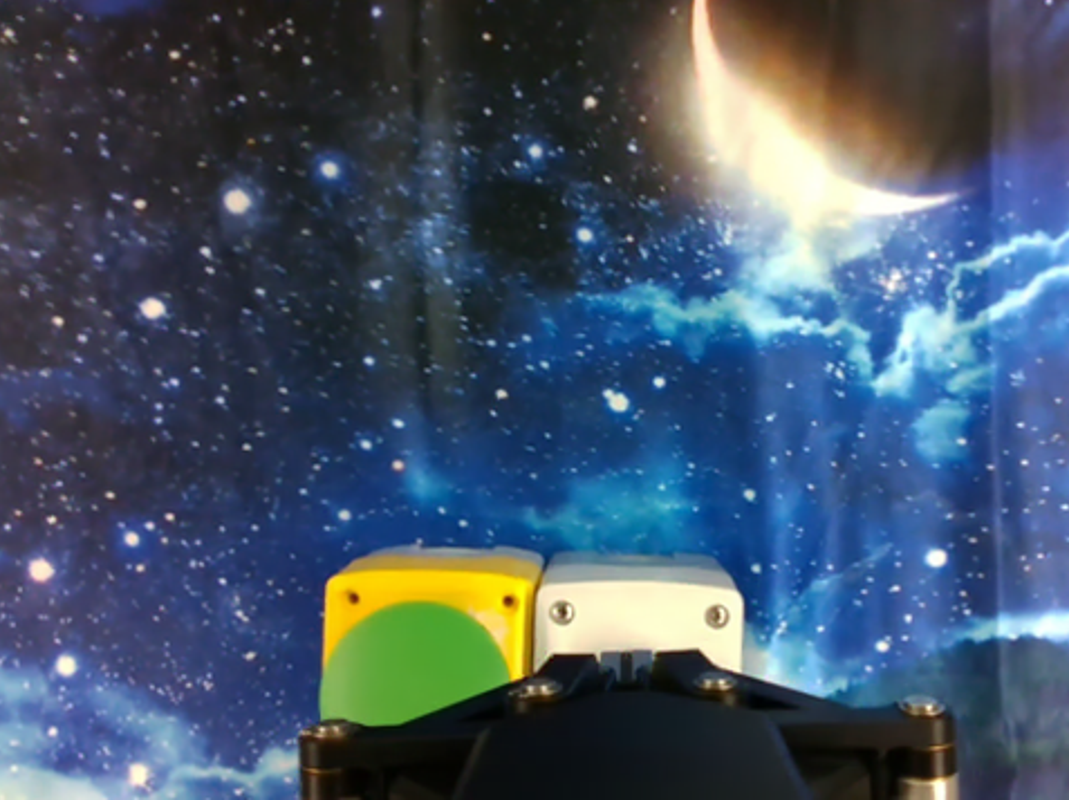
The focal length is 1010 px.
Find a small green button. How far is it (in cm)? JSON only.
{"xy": [417, 657], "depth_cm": 32.2}
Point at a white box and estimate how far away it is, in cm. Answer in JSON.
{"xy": [617, 601], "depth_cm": 33.7}
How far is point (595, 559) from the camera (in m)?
0.382
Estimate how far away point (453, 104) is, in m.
0.404
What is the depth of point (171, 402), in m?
0.402
